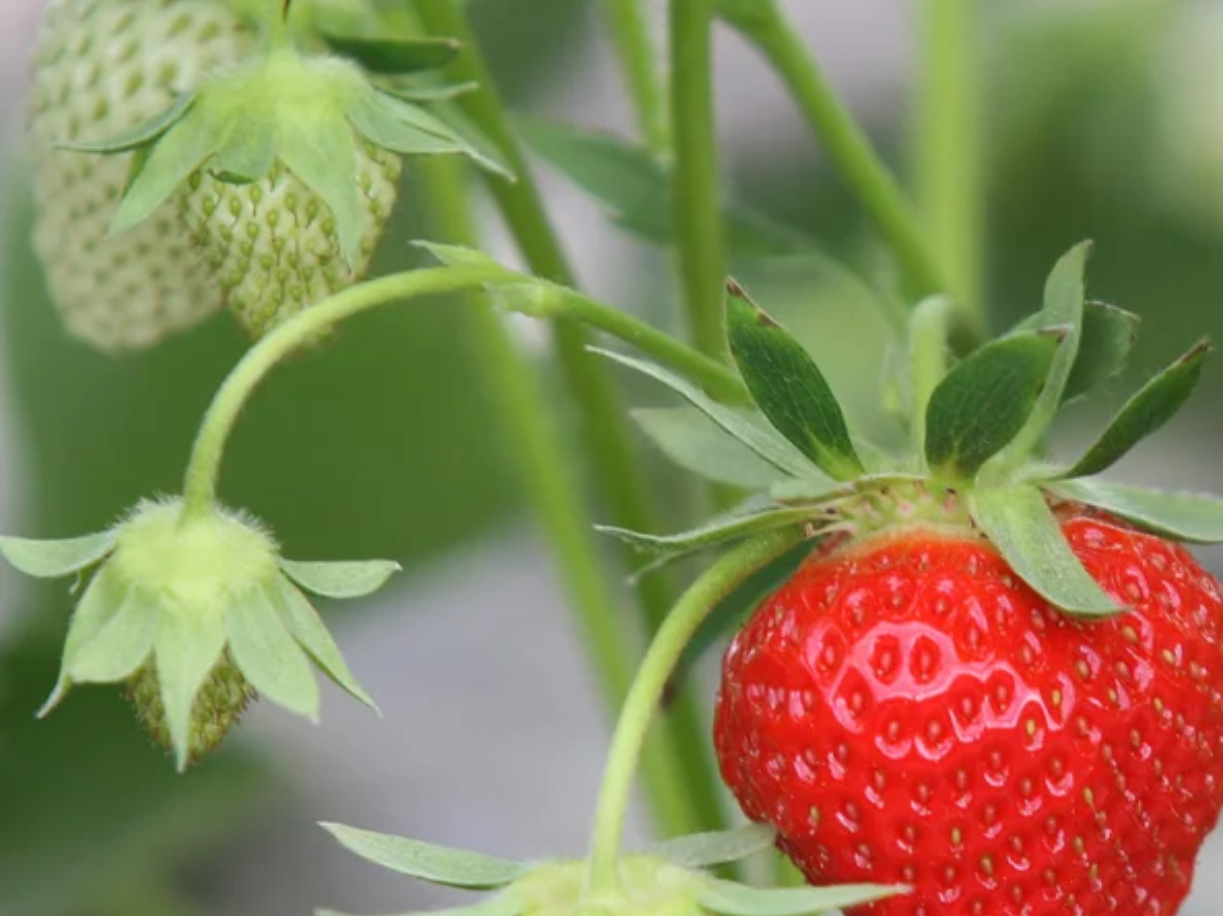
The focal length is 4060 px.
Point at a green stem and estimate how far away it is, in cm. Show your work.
Location: (656, 685)
Edge pixels: (590, 879), (764, 533)
Size in the image = √((764 - 590)² + (879 - 533)²) = 387 px
Physical size ≈ 2.4 cm
Distance = focal length × physical size / size in the image = 4060 × 2.4 / 387 = 25.2 cm
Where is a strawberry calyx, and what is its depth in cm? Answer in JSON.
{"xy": [943, 442], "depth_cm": 26.5}
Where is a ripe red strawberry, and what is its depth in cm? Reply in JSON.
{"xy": [997, 778], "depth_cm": 26.3}
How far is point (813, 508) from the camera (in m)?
0.264
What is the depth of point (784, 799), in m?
0.266
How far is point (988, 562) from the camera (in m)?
0.267
